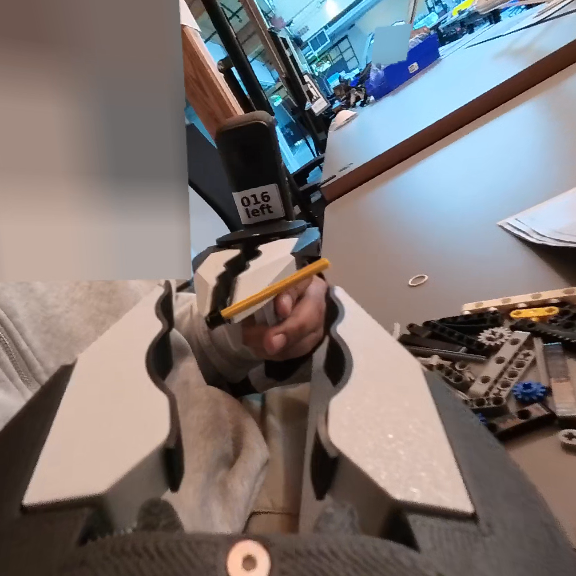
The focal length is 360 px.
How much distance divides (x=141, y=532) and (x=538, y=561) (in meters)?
0.06

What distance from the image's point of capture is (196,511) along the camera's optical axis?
0.20 m

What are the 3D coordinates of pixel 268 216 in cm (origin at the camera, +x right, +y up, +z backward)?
(-2.0, 5.8, -30.6)

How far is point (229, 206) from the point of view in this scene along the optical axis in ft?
3.99

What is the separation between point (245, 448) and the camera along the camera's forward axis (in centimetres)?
25.5

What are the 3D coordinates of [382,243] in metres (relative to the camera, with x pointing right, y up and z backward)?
(0.112, 0.053, -0.471)

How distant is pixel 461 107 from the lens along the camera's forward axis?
0.72 meters

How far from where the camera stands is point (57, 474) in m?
0.06

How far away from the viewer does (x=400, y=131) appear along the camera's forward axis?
86.1cm

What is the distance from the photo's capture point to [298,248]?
224mm

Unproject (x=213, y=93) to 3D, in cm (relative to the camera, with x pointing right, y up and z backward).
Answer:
(-39.2, 94.9, -182.6)

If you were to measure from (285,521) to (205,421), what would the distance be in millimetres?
87

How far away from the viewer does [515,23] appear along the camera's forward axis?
4.220 ft

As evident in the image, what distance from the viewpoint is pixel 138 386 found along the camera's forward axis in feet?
0.26
